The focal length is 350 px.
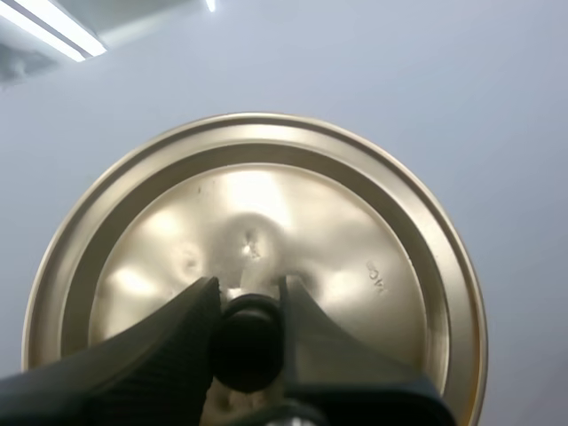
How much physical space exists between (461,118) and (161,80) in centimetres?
31.5

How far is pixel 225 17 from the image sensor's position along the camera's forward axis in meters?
0.367

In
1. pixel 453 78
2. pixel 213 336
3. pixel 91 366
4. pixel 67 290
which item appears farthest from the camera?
pixel 453 78

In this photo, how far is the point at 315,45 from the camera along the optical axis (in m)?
0.355

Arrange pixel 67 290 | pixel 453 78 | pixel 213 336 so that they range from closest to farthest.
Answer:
pixel 213 336 → pixel 67 290 → pixel 453 78

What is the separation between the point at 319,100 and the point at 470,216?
19.7cm

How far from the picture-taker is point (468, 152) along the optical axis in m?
0.352

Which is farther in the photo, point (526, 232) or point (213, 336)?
point (526, 232)

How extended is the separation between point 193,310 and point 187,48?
0.345m

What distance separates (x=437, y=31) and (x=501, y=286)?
27.6 cm

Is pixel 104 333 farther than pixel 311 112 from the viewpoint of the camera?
No

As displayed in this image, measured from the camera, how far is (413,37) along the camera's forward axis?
34.8 cm

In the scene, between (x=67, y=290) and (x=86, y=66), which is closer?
(x=67, y=290)

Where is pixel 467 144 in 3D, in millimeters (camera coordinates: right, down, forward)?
(181, -70, 352)

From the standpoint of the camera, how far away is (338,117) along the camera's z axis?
35.5 centimetres

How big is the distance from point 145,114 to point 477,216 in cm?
36.2

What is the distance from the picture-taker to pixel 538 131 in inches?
13.91

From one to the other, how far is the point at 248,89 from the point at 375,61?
0.133 metres

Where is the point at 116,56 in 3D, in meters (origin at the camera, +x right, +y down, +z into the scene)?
(-0.187, -0.168, 0.368)

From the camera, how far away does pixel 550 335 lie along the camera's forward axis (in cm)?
39.0

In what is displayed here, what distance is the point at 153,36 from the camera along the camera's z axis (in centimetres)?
37.0

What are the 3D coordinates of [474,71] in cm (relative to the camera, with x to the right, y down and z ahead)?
(18.8, -14.3, 34.8)

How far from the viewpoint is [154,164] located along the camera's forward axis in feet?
0.503
